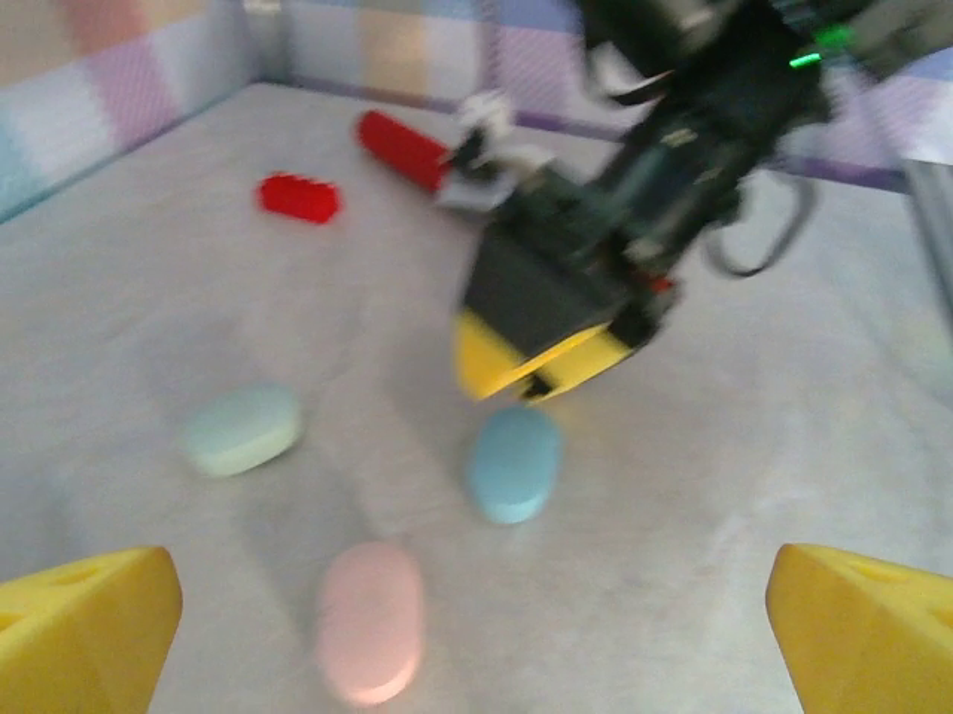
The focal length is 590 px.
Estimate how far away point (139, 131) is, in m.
0.601
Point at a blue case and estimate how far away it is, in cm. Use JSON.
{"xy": [514, 463], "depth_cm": 28.2}
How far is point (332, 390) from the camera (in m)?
0.346
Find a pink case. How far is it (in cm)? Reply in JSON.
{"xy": [368, 621], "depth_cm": 22.5}
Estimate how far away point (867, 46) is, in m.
0.210
